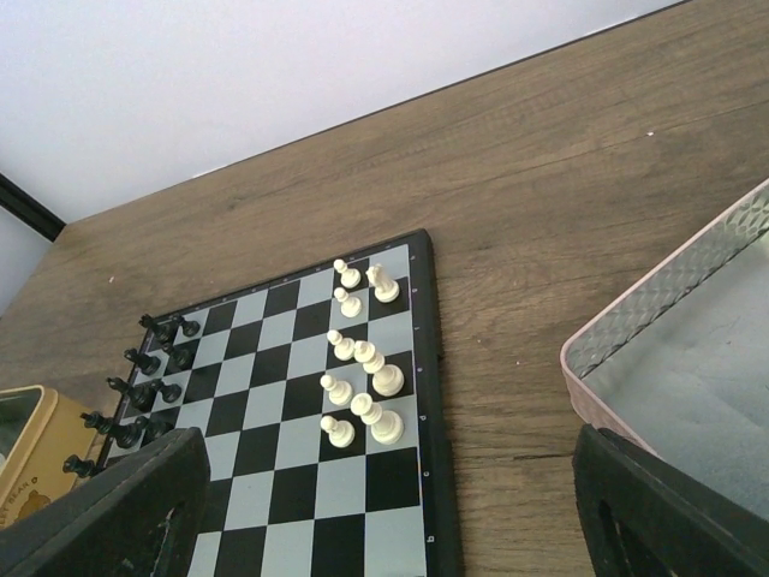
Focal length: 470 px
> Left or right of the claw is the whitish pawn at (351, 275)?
Left.
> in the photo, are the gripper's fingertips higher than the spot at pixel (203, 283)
No.
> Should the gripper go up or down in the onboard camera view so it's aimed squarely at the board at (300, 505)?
Down.
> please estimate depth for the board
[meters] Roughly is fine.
0.27 m.
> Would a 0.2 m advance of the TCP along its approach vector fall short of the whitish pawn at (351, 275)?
Yes.
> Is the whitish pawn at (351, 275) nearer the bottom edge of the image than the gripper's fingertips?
No.
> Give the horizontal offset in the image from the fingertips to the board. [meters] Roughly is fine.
Left: 0.05 m.
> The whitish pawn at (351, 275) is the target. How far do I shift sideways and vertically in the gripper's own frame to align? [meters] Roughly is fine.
Left: 0.03 m; down: 0.07 m.
